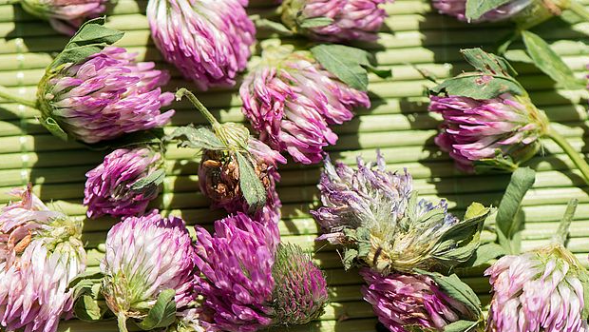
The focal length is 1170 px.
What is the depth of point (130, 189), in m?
0.251
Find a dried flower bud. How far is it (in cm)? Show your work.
Location: (27, 268)
Edges: (4, 327), (49, 209)
Size in pixels = sqrt((49 - 4)**2 + (327 - 209)**2) = 126 px
Real size ~ 2.7 cm
Depth = focal length * real size / size in pixels = 1170 * 2.7 / 126 = 25.1 cm
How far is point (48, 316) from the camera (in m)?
0.247
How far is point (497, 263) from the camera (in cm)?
25.3
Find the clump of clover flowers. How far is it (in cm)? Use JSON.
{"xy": [91, 88], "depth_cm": 24.6}
